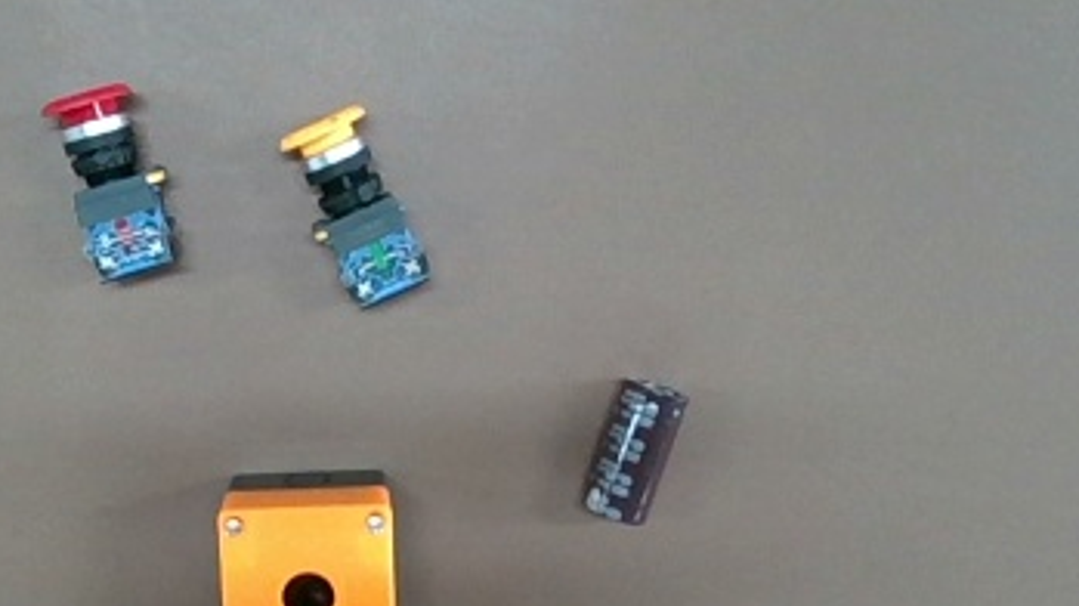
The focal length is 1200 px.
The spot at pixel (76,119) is 0.027 m above the table.
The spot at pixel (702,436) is 0.000 m above the table.
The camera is 0.538 m above the table.
